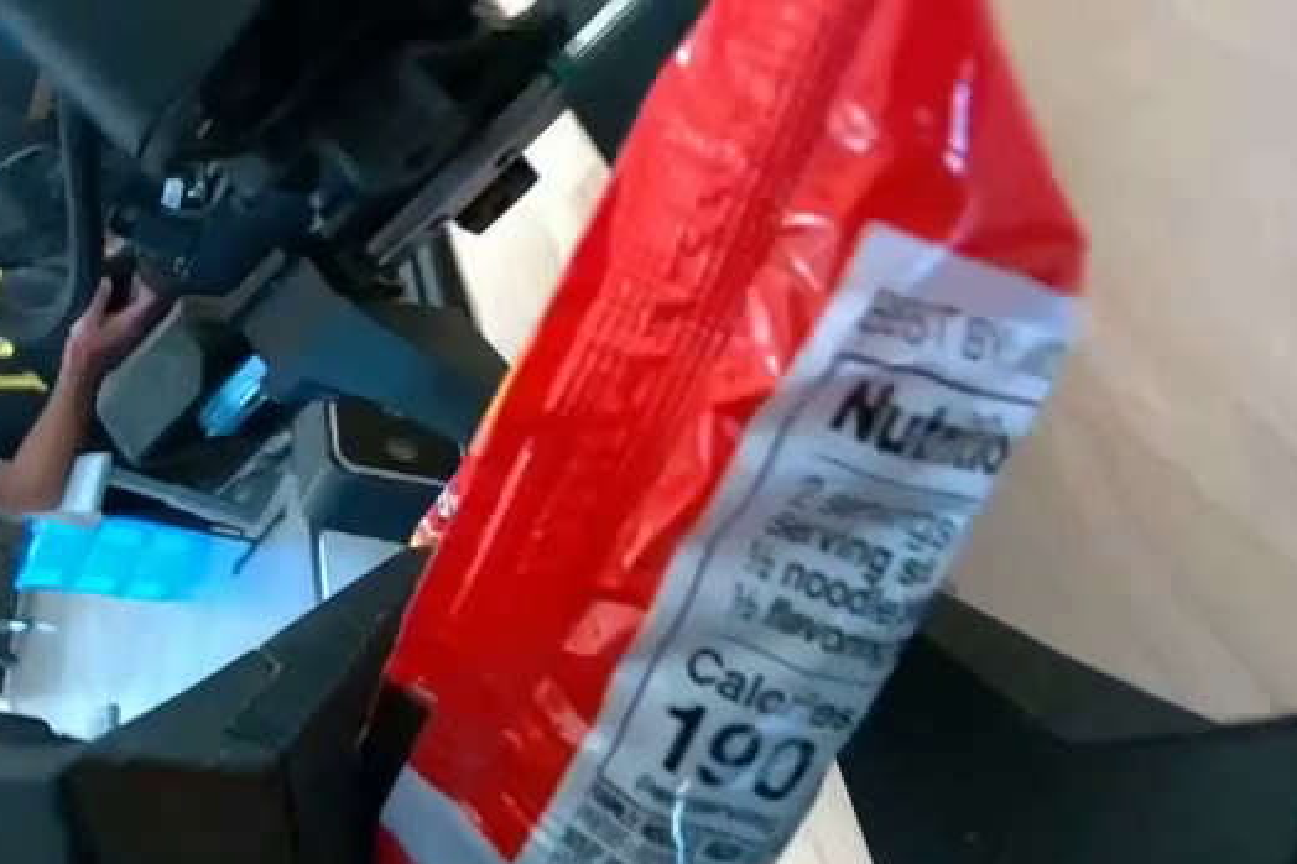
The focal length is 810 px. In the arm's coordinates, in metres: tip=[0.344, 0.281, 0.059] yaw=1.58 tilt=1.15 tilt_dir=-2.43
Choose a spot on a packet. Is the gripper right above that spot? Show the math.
Packet: pixel (775, 392)
Where the gripper would land: (876, 632)
Offset right in the image ≈ 0.048 m (as if seen from straight overhead; perspective puts the point's pixel left of the landing spot)
Offset up in the image ≈ 0.002 m
Image right, in the arm's axes = (cos(yaw), sin(yaw)) = (cos(1.58), sin(1.58)) = (-0.009, 1.000)
Image up, in the arm's axes = (-sin(yaw), cos(yaw)) = (-1.000, -0.009)
Move = offset right * image right + offset up * image up = 0.048 * (-0.009, 1.000) + 0.002 * (-1.000, -0.009) = (-0.002, 0.048) m
New position = tip + move = (0.344, 0.281) + (-0.002, 0.048) = (0.342, 0.329) m
Distance to move = sqrt((-0.002)^2 + 0.048^2) = 0.048 m
Lined up (within 0.02 m)? 0.048 >= 0.02, so no
